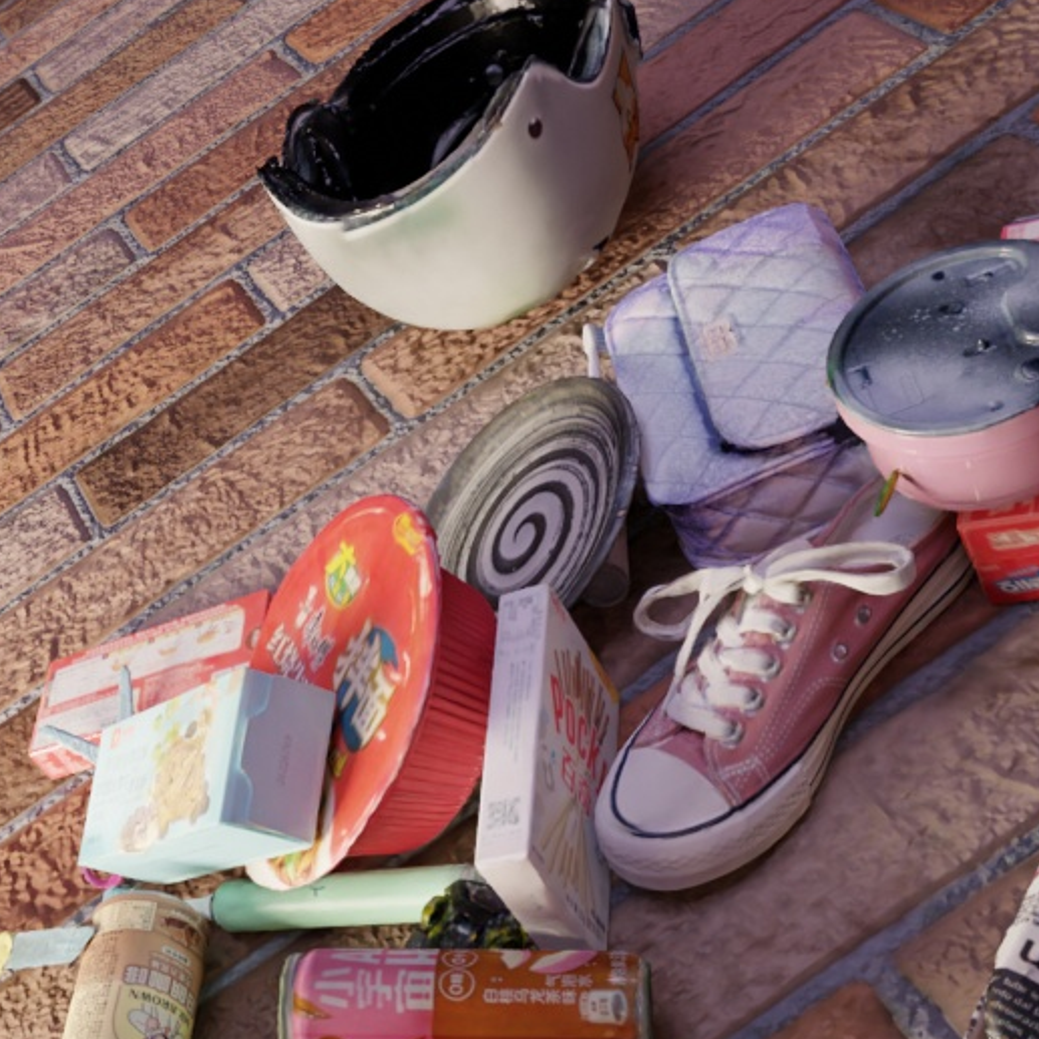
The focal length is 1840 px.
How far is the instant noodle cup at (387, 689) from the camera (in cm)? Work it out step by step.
Edge pixels: (380, 494), (375, 857)
Actual size parallel to the image plane ≈ 17.3 cm
Size in pixels = √((380 - 375)² + (857 - 494)²) = 363 px
Depth = focal length × actual size / size in pixels = 1840 × 17.3 / 363 = 87.7 cm
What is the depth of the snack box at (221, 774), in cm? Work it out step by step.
Edge pixels: (92, 774), (325, 774)
Actual size parallel to the image plane ≈ 11.2 cm
Size in pixels = 325 - 92 = 233 px
Depth = focal length × actual size / size in pixels = 1840 × 11.2 / 233 = 88.4 cm
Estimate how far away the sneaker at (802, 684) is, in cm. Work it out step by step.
Edge pixels: (881, 485), (611, 871)
Actual size parallel to the image plane ≈ 20.6 cm
Size in pixels = √((881 - 611)² + (871 - 485)²) = 471 px
Depth = focal length × actual size / size in pixels = 1840 × 20.6 / 471 = 80.5 cm
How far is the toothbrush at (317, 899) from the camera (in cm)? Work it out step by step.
Edge pixels: (188, 899), (478, 879)
Actual size parallel to the image plane ≈ 14.0 cm
Size in pixels = √((478 - 188)² + (899 - 879)²) = 291 px
Depth = focal length × actual size / size in pixels = 1840 × 14.0 / 291 = 88.5 cm
